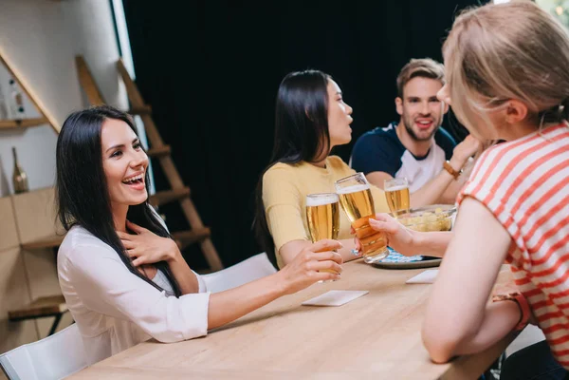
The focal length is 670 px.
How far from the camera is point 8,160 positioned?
421 cm

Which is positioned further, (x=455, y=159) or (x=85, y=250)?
(x=455, y=159)

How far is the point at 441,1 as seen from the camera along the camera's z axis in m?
4.05

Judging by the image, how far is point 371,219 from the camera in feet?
4.90

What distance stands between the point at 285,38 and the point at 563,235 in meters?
3.79

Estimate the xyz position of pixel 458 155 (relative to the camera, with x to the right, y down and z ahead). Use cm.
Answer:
(75, -15, 290)

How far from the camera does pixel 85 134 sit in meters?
1.70

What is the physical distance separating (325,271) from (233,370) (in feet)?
1.26

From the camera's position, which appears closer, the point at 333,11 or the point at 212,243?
the point at 333,11

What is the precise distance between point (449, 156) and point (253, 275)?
1.80m

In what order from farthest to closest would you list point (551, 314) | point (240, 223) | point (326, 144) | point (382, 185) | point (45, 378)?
point (240, 223) → point (382, 185) → point (326, 144) → point (45, 378) → point (551, 314)

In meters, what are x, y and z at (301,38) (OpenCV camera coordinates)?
(0.11, -1.03, 4.57)

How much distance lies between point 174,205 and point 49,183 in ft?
3.59

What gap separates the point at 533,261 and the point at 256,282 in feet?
2.11

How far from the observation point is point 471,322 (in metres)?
1.00

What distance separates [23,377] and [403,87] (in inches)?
98.4

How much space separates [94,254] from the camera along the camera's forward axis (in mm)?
1496

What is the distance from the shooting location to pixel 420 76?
3369 millimetres

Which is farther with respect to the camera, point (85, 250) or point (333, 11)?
point (333, 11)

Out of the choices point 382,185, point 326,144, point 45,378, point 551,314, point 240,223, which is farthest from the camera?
point 240,223

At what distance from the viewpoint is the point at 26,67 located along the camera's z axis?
4.45 metres

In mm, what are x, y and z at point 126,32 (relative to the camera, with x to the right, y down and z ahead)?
(-1254, -1247, 5348)

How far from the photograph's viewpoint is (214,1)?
4.86 m
